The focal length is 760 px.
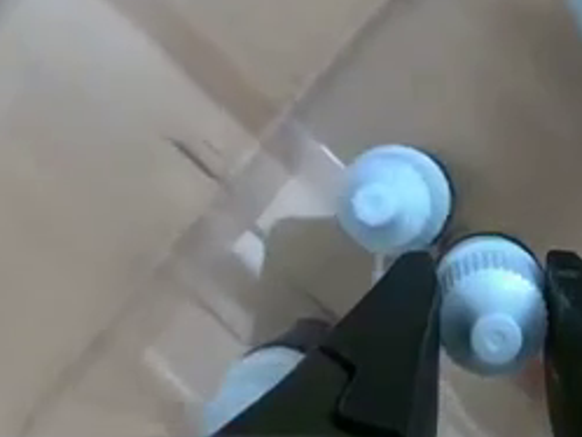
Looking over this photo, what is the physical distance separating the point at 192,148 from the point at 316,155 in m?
0.027

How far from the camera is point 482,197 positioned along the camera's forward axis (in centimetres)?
15.2

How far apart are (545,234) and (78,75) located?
10.6 centimetres

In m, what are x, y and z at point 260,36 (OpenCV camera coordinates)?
(-0.006, -0.039, 0.161)

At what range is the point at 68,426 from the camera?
178 mm

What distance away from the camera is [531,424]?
153 millimetres

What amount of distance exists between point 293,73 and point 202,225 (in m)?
0.038

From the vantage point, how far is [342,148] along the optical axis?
0.159 m

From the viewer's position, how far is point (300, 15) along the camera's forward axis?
0.159m

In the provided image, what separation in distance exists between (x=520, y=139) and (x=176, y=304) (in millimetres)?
81

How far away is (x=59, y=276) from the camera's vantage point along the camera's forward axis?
0.176 meters

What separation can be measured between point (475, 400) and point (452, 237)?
0.034 metres

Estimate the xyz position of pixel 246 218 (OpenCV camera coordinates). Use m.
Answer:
(-0.009, 0.000, 0.165)

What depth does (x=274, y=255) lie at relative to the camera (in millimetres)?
164

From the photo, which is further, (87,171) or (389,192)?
(87,171)

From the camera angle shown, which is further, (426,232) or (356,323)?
(426,232)

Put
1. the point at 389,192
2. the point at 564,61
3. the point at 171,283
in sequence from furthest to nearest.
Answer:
the point at 171,283 > the point at 564,61 > the point at 389,192

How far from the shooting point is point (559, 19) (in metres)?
0.145

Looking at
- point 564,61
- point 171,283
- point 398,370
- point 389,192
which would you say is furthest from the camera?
point 171,283

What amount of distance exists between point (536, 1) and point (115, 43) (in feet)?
0.297

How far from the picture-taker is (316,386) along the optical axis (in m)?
0.068

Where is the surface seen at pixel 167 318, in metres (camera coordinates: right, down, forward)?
(-0.026, 0.021, 0.171)

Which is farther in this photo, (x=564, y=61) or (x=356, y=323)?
(x=564, y=61)
